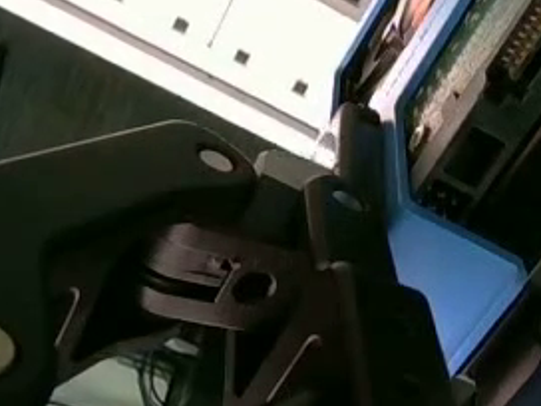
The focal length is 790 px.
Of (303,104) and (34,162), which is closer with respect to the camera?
(34,162)

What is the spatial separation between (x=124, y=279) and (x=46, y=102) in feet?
4.47

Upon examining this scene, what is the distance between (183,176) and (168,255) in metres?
0.01

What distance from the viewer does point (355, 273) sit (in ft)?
0.32

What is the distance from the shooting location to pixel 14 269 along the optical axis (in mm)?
82

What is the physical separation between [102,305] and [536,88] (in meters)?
0.07

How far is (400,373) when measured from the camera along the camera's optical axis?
8.4 cm

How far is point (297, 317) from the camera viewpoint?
103 mm

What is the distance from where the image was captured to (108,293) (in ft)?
0.34

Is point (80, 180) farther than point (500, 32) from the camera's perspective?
No

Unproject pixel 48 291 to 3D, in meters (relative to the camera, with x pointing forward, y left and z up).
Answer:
(0.082, 0.022, -0.009)

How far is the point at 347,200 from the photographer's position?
118 mm

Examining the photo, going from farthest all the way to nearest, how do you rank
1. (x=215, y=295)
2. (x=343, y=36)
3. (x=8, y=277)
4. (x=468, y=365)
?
(x=343, y=36), (x=468, y=365), (x=215, y=295), (x=8, y=277)

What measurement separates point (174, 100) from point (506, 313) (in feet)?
4.20

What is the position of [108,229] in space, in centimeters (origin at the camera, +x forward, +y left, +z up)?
(9.5, 1.9, -0.3)

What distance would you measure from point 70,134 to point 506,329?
53.67 inches

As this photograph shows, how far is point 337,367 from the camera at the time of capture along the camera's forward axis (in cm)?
8.7

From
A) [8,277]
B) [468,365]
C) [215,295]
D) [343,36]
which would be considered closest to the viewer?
[8,277]

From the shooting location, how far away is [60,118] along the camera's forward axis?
55.89 inches

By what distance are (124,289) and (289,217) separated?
0.03 meters

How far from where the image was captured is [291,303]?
0.11 meters

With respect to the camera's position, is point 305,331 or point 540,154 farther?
point 540,154

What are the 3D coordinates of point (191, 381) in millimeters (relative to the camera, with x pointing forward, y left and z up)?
(1285, 125, -289)
